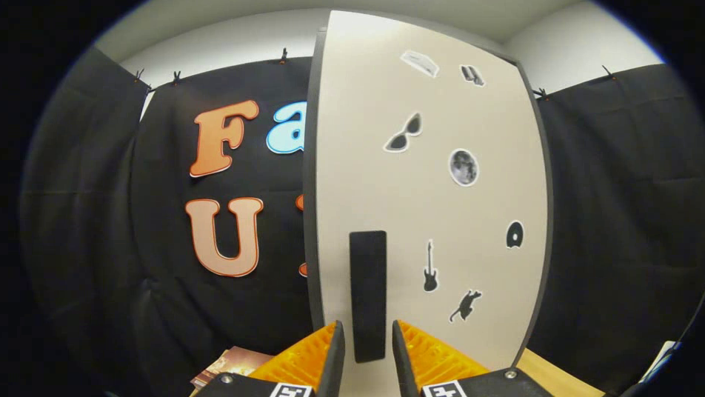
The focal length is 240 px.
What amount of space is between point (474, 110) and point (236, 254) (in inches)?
32.17

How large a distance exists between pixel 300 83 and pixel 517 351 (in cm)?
114.3

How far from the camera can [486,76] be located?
0.296m

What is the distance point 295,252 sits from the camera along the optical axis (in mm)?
760

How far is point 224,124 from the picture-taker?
817mm

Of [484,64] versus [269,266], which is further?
[269,266]

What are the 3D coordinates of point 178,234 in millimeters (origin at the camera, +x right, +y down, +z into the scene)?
(-680, 135, 757)

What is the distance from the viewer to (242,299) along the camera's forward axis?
2.401 feet

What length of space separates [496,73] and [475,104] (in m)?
0.116

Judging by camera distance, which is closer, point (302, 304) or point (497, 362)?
point (497, 362)

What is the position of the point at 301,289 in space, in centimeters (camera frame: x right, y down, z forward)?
(-17.7, 34.1, 74.4)

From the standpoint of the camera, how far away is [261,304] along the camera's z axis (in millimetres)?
732

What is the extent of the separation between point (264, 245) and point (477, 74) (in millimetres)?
780

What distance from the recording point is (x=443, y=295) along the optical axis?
257 mm

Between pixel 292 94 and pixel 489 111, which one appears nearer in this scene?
pixel 489 111

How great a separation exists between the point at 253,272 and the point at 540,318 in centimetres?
137.1

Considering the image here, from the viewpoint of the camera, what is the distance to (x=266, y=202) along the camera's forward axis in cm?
77.9

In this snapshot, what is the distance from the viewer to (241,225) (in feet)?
2.516

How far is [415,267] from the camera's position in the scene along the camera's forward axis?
251mm

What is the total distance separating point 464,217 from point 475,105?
182 millimetres

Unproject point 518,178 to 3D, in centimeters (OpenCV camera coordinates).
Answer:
(23.6, -4.0, 29.0)
